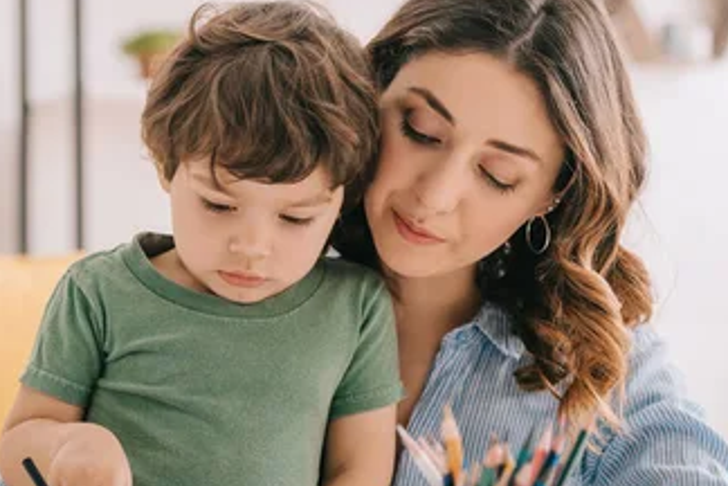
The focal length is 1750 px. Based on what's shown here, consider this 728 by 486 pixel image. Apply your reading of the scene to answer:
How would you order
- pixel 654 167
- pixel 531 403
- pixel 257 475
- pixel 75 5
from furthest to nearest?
pixel 654 167
pixel 75 5
pixel 531 403
pixel 257 475

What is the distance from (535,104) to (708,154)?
272 centimetres

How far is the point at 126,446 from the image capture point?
1274mm

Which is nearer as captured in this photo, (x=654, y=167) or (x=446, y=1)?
(x=446, y=1)

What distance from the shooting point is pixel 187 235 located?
4.23 feet

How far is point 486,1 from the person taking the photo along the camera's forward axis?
59.4 inches

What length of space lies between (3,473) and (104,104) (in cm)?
230

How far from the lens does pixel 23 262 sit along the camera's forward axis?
285 cm

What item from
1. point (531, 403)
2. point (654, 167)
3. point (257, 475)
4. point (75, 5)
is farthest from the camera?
point (654, 167)

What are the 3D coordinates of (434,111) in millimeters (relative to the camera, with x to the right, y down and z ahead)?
(58, -109, 1451)

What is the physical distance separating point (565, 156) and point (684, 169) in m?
2.62

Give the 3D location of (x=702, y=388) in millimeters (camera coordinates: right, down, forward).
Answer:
(785, 337, 4071)

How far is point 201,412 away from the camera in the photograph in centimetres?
127

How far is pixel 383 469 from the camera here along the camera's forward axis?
1357mm

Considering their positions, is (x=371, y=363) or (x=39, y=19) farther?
(x=39, y=19)

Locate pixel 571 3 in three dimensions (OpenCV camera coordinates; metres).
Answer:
(0.18, -0.21, 1.53)

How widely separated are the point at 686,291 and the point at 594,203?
2622mm

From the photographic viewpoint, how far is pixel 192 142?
1.27m

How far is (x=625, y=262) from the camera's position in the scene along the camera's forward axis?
1637 mm

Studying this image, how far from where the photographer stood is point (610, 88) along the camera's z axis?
1.53 meters

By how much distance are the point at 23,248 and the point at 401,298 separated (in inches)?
80.2

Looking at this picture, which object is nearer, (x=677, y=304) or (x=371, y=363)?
(x=371, y=363)

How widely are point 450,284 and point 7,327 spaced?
1304 millimetres
